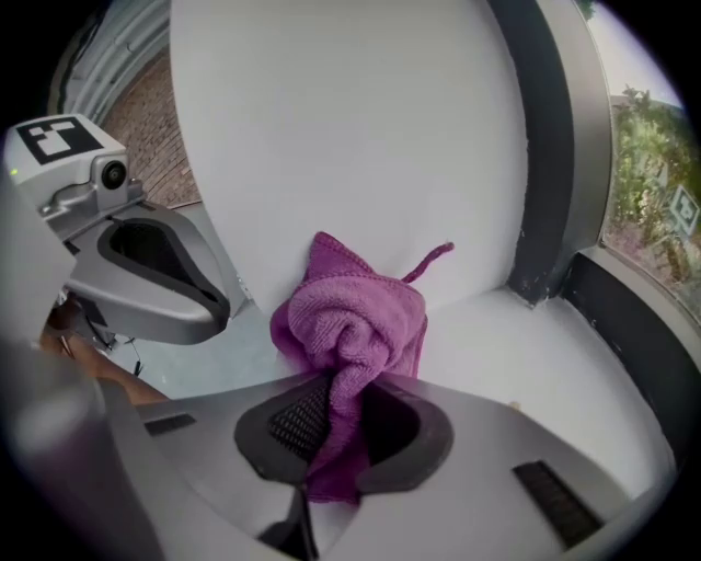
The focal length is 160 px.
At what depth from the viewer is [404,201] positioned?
10.0 centimetres

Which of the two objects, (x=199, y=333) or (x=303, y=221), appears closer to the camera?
(x=199, y=333)

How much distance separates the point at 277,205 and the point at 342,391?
117 millimetres

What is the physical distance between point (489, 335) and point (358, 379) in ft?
0.38

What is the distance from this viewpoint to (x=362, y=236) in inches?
4.38

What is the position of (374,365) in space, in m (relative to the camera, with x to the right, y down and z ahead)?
(0.013, 0.042, 0.081)

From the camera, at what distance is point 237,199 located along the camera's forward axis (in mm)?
90

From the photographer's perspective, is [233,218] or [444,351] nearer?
[233,218]

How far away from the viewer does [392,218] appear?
0.11m

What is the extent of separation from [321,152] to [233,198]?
6.4cm

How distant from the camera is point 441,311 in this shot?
149 mm

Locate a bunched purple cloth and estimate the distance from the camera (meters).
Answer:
(356, 319), 0.083 meters

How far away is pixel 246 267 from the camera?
0.386 ft

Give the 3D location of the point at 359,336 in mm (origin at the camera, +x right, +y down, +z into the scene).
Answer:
(5, 27, 82)

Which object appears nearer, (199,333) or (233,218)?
(199,333)

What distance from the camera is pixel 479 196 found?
0.316ft

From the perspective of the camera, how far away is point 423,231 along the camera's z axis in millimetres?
111

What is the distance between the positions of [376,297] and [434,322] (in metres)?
0.09
